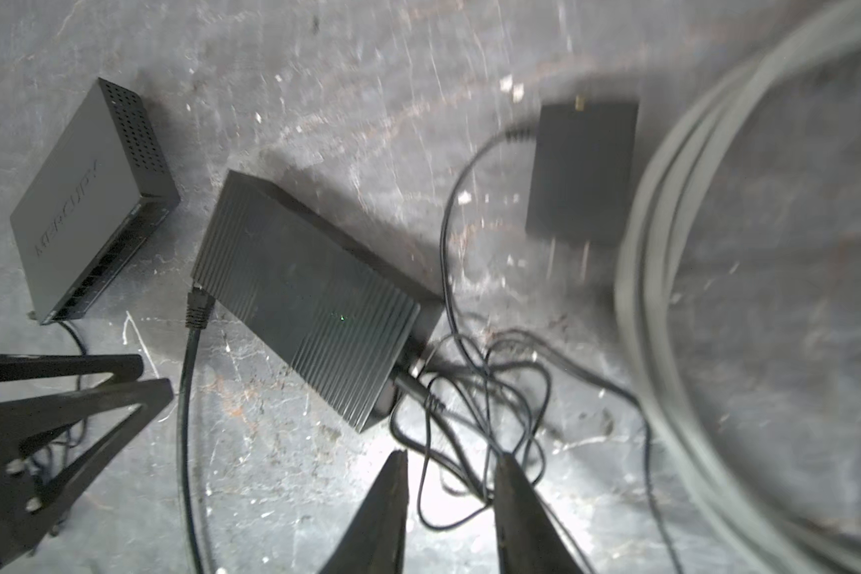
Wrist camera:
For the switch versus the ports in the camera frame, the vertical direction is up.
Horizontal side of the ports where the fingertips appear: right
In the image, the sideways direction toward the switch for the gripper is left.
